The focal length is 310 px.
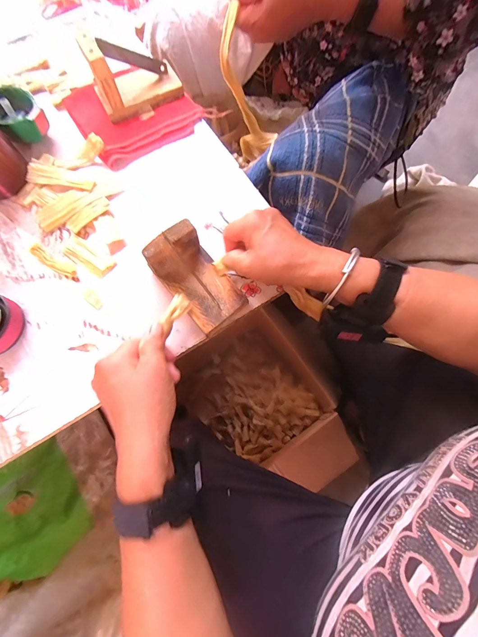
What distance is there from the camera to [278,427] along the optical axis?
66.6 centimetres

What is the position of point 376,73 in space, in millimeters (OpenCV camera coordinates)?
(219, -390, 490)

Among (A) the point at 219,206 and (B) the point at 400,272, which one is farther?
(A) the point at 219,206

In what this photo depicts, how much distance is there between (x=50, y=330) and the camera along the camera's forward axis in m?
0.352

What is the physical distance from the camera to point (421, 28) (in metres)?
0.371

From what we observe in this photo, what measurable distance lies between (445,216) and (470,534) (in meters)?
0.577

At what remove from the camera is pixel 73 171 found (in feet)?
1.305

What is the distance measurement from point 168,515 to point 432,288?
11.59 inches

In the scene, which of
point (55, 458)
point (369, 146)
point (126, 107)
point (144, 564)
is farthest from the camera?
point (55, 458)

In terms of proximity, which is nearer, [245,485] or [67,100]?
[245,485]

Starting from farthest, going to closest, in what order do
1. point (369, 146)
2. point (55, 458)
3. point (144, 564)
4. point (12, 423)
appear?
1. point (55, 458)
2. point (369, 146)
3. point (12, 423)
4. point (144, 564)

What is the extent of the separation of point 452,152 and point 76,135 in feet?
3.527

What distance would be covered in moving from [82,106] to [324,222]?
1.263ft

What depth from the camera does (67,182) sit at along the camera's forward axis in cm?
39.5

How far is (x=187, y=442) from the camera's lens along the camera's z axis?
12.35 inches

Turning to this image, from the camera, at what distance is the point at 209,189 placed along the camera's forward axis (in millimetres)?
407

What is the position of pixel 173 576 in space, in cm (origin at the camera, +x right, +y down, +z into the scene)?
(-4.7, 18.6, 22.2)

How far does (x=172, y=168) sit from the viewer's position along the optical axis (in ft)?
1.357

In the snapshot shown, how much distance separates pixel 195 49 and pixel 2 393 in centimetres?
65.3

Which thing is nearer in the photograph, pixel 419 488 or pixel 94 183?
pixel 419 488

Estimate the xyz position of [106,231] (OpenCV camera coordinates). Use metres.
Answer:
(-0.164, -0.107, 0.380)

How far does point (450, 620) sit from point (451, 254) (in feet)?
1.710

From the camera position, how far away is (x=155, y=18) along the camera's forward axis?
54.5 cm
